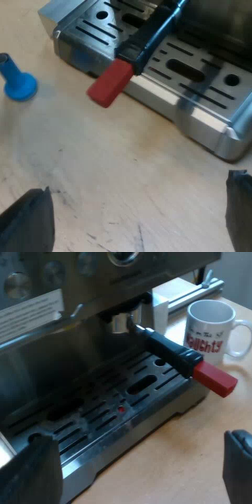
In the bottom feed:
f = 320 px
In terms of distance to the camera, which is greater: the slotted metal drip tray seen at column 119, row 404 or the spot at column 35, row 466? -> the slotted metal drip tray seen at column 119, row 404
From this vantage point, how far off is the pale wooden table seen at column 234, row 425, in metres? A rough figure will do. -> 0.48 m
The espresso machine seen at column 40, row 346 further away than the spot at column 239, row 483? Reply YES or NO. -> YES
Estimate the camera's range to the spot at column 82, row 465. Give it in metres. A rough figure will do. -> 0.38 m
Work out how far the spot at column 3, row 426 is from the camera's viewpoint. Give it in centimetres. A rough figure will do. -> 41 cm
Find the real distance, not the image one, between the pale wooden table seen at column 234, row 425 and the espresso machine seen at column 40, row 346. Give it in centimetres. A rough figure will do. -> 31 cm
